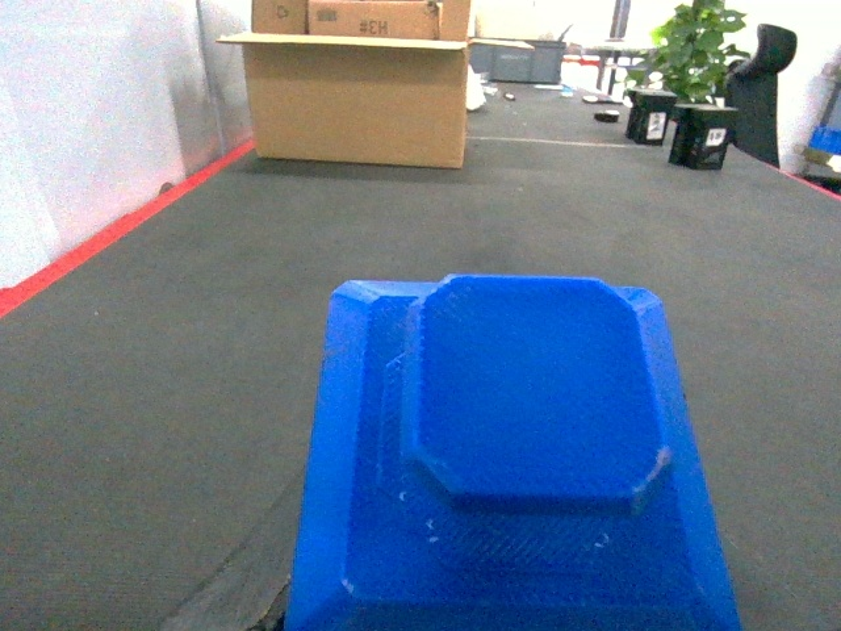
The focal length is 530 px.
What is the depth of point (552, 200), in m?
1.00
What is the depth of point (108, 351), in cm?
51.7
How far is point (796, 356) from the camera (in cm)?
55.0
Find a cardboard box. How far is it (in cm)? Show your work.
Pixel: (410, 20)
Edges: (309, 19), (438, 19)
Size in pixels = 438 − 309 = 129 px
True size ≈ 25.9 cm
Depth = focal length × true size ÷ size in pixels = 530 × 25.9 ÷ 129 = 106.4 cm
